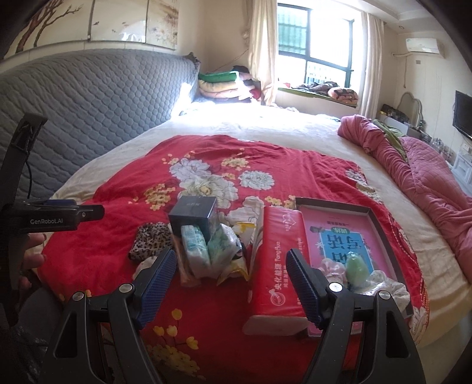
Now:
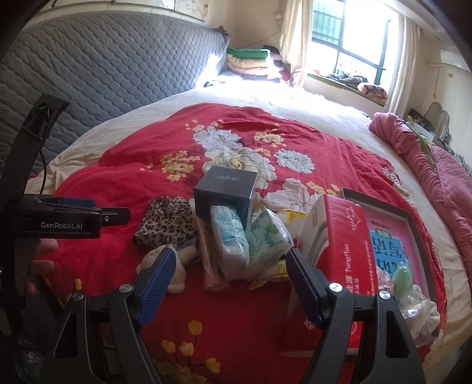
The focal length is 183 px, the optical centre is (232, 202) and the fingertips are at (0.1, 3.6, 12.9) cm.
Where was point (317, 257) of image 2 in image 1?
[255, 253]
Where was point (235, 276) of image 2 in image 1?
[201, 274]
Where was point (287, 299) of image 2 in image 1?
[247, 290]
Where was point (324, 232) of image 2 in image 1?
[260, 235]
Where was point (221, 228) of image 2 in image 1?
[187, 240]
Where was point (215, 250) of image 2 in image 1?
[187, 257]
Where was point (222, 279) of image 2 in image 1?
[193, 277]
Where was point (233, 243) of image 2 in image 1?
[194, 249]
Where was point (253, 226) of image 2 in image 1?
[213, 237]
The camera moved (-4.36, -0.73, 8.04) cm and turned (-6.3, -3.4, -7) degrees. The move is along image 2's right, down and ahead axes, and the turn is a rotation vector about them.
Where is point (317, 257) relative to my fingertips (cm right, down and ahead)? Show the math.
In image 1: (255, 253)
Lens distortion: too large to triangulate
Depth by eye: about 15.6 cm
Right of the camera: about 8.2 cm
Down from the camera: about 5.3 cm
Offset = (right, down, depth) - fingertips = (8.2, 5.3, 15.6) - (0.1, 3.6, 12.9) = (8.1, 1.7, 2.7) cm
Is that point where the fingertips would close? no
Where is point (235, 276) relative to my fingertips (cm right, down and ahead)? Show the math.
In image 1: (201, 274)
Lens distortion: too large to triangulate
Depth by eye: about 18.4 cm
Right of the camera: about 0.3 cm
Down from the camera: about 8.0 cm
Offset = (right, down, depth) - fingertips = (0.3, 8.0, 18.4) - (0.1, 3.6, 12.9) = (0.2, 4.4, 5.5) cm
Is that point where the fingertips would close? no
